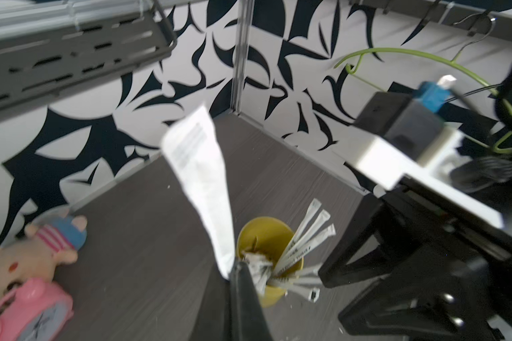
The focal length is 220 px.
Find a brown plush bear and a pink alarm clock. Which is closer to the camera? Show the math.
Brown plush bear: at (48, 248), depth ≈ 43.6 cm
Pink alarm clock: at (23, 322), depth ≈ 33.5 cm
Depths: 33.5 < 43.6
Answer: pink alarm clock
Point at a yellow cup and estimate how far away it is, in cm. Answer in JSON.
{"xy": [265, 237], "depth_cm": 45.4}
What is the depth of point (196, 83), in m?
0.74
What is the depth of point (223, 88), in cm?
85.9
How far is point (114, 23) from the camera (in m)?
0.45
